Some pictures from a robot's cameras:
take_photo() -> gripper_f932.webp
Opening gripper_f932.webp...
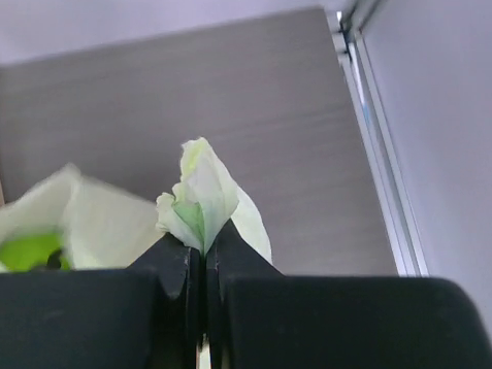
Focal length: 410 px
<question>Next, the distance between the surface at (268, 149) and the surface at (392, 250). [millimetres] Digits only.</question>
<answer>180</answer>
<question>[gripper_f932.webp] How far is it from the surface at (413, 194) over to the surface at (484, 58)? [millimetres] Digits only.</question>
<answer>199</answer>
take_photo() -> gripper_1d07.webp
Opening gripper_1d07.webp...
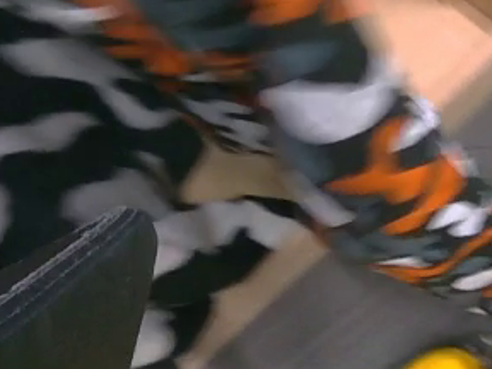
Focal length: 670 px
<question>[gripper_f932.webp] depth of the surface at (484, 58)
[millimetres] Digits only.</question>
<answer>346</answer>
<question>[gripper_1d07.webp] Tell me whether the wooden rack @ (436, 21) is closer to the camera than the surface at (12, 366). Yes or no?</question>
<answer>no</answer>
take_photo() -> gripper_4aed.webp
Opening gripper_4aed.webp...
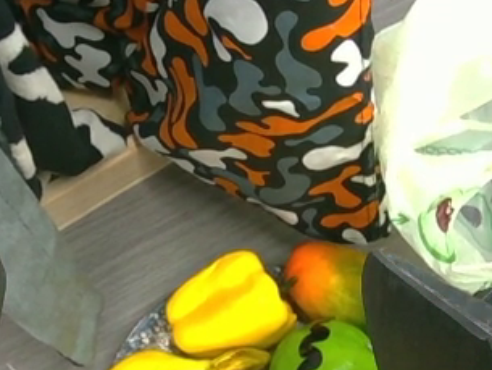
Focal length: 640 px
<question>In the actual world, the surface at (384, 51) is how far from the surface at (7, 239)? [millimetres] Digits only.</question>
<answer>278</answer>
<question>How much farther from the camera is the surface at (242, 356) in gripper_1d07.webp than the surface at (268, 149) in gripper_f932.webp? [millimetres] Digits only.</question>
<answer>95</answer>
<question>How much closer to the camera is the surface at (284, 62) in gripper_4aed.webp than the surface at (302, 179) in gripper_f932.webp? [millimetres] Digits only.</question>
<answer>134</answer>
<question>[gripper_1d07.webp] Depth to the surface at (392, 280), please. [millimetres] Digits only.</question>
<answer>544</answer>
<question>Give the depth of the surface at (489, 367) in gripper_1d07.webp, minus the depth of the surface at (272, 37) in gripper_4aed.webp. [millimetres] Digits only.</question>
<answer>132</answer>
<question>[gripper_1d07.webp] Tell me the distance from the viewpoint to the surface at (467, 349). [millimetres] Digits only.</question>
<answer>486</answer>
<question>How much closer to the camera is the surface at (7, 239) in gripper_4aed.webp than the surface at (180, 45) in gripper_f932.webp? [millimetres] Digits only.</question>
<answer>179</answer>
